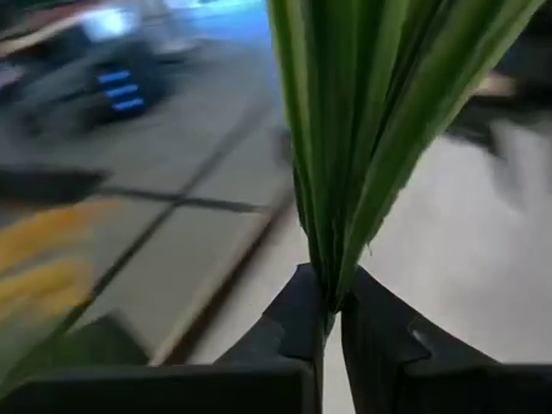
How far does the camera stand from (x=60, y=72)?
3113 millimetres

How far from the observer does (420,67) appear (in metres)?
0.078

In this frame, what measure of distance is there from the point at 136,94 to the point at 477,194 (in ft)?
10.469

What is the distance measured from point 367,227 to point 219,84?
346.0 centimetres

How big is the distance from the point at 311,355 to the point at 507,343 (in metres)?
0.378

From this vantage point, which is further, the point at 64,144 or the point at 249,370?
the point at 64,144

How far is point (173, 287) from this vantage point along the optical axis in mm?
1746

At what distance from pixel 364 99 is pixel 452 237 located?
1.441 ft

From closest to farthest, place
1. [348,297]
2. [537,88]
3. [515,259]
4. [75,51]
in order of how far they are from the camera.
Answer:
1. [348,297]
2. [537,88]
3. [515,259]
4. [75,51]

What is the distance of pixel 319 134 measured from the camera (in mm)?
83

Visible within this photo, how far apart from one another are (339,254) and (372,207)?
0.013 m

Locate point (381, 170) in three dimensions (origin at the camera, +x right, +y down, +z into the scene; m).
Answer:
(0.022, -0.008, 0.084)

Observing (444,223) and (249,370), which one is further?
(444,223)

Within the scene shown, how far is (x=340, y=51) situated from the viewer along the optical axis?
0.076m

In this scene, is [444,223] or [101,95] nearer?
[444,223]

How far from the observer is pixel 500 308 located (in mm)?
384

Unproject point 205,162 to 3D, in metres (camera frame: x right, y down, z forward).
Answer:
(-0.429, -0.273, 2.469)

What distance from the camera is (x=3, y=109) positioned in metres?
2.964

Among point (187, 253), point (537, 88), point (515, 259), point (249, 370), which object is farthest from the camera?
point (187, 253)

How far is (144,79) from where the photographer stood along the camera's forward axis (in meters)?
3.288

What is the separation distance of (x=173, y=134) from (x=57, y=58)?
3.696 ft

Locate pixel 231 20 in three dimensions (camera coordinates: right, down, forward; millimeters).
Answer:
(-516, -2165, 4692)

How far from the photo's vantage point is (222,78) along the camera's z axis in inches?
135.46
